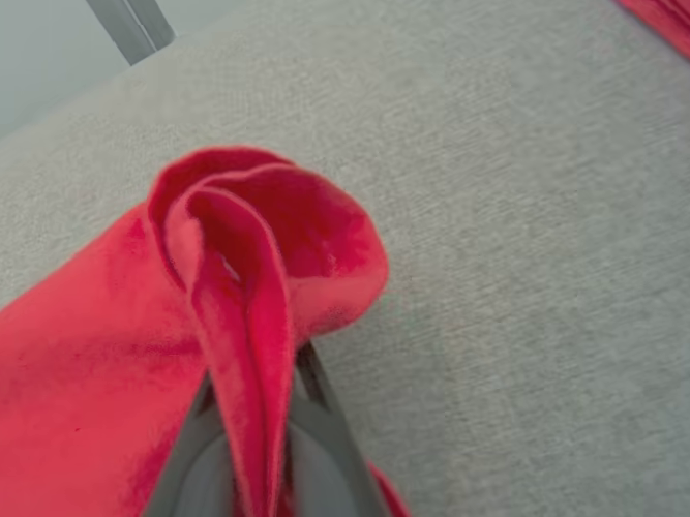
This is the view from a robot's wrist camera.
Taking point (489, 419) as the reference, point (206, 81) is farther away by 150 mm.
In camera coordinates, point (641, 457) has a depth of 134 mm.
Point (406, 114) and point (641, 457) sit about 148 mm from each other.
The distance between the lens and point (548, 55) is 221 mm.
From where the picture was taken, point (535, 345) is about 156 mm away.
